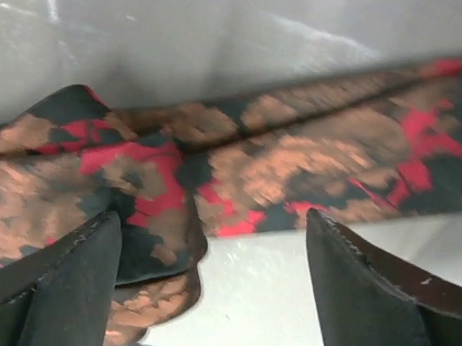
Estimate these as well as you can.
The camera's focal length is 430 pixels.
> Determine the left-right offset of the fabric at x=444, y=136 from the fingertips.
9.3 centimeters right
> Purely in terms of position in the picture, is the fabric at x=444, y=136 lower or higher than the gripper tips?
higher
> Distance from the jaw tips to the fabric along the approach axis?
3.9 centimeters
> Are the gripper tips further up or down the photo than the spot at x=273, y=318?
up
